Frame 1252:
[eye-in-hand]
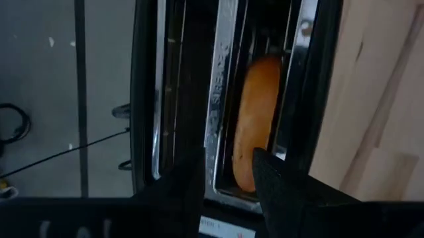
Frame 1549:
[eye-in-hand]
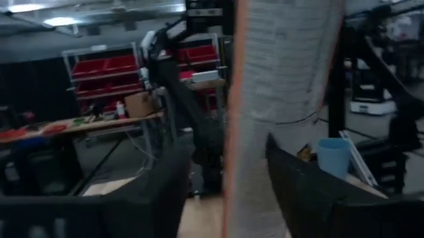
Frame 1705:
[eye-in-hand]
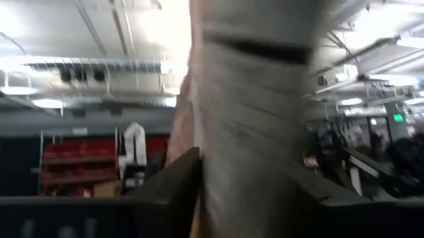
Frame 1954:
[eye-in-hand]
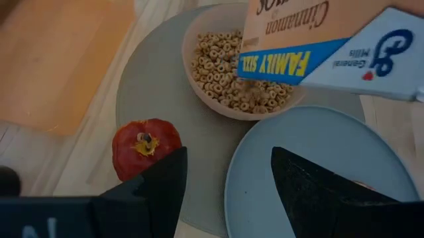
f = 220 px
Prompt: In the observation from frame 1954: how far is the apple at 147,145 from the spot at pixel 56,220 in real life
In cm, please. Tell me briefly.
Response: Best guess: 17.0 centimetres.

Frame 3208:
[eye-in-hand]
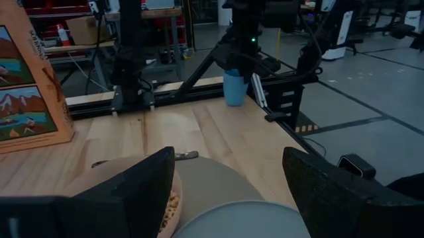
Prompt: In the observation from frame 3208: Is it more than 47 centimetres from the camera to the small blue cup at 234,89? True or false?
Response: True

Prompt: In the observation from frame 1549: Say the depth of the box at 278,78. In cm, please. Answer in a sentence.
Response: The depth is 9.9 centimetres.

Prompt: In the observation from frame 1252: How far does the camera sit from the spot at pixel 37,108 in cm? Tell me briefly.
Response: 128.1 centimetres.

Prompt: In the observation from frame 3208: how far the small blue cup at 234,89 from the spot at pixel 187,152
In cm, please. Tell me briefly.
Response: ~24.6 centimetres

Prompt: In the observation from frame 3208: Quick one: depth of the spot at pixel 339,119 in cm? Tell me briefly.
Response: Somewhere near 220.4 centimetres.

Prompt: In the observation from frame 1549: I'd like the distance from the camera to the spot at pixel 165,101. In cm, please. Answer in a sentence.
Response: I'd say 272.6 centimetres.

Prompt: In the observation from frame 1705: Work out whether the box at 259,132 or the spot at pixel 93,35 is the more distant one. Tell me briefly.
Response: Probably the spot at pixel 93,35.

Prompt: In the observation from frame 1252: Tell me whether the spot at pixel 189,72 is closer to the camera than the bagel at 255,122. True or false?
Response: False

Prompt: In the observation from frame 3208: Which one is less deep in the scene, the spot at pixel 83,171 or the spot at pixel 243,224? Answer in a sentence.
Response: That would be the spot at pixel 243,224.

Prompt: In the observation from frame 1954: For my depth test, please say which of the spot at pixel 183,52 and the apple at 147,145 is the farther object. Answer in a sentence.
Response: My answer is the spot at pixel 183,52.

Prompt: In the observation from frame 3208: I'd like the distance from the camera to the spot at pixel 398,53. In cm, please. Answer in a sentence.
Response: The camera is 419.6 centimetres from the spot at pixel 398,53.

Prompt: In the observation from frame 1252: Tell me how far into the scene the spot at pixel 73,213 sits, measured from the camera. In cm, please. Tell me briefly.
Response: Depth: 3.4 centimetres.

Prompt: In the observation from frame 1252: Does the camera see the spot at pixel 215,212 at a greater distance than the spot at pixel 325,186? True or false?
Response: True

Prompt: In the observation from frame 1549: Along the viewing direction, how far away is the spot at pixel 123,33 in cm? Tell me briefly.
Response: About 447.0 centimetres from the camera.

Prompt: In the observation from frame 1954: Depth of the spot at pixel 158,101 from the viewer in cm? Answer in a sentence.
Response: It's roughly 30.4 centimetres from the lens.

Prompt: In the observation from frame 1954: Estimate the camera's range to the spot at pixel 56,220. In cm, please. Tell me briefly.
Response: About 3.5 centimetres from the camera.

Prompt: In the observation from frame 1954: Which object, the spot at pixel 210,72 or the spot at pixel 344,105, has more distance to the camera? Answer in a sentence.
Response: The spot at pixel 344,105, it's more distant.

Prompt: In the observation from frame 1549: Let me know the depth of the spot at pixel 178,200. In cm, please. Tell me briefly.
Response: Maybe 8.1 centimetres.

